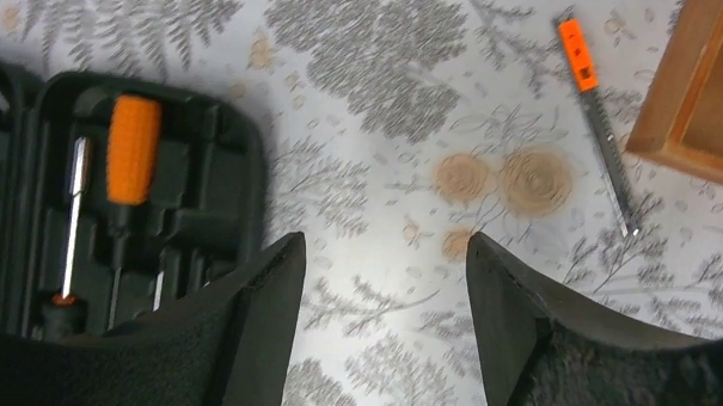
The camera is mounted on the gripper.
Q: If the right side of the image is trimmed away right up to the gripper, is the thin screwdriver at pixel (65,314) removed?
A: no
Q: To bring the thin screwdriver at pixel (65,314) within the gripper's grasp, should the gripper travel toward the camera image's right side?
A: no
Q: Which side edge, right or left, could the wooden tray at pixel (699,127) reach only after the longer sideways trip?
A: left
